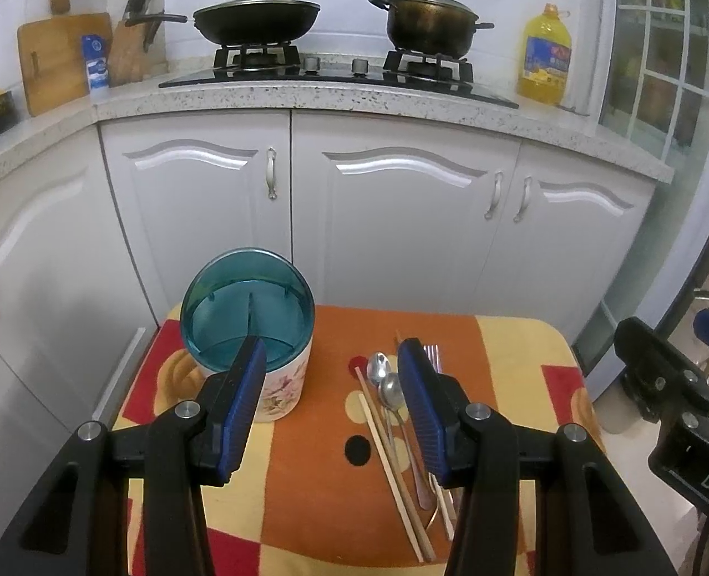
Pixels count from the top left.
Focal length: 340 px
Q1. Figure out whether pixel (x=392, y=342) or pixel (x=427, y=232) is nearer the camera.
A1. pixel (x=392, y=342)

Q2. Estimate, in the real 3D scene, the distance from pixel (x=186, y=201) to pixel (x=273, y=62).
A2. 43.5 centimetres

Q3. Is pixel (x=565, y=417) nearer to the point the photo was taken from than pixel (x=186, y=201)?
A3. yes

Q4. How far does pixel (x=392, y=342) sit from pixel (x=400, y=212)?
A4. 33.4 centimetres

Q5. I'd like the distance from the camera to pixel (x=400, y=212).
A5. 68.3 centimetres

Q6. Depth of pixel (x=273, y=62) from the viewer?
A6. 73.0 centimetres

